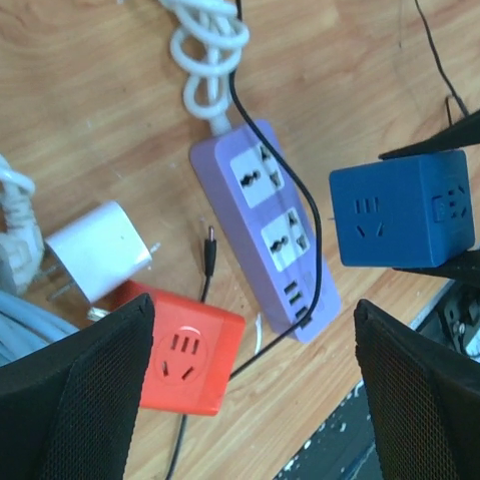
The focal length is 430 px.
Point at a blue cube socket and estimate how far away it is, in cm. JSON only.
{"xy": [401, 198], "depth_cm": 22.5}
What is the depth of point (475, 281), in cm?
21.8
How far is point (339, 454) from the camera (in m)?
0.387
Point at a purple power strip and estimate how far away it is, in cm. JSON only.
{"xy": [283, 289], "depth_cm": 30.0}
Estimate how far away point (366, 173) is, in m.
0.230
